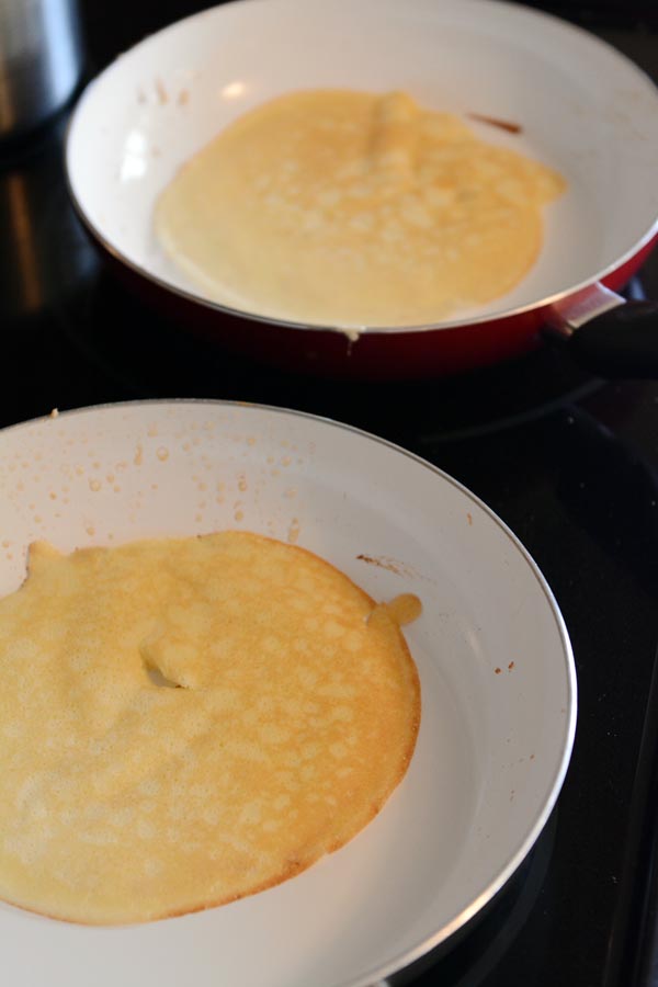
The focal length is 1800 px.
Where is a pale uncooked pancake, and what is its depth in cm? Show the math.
Pixel: (353, 212)
Edges: (156, 212), (541, 212)
Size in pixels = 541 - 156 = 385 px
Real size ≈ 17.5 cm
Depth = focal length · real size / size in pixels = 1800 · 17.5 / 385 = 81.8 cm
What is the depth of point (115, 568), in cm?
66.8
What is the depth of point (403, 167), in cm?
84.0
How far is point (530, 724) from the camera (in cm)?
61.0
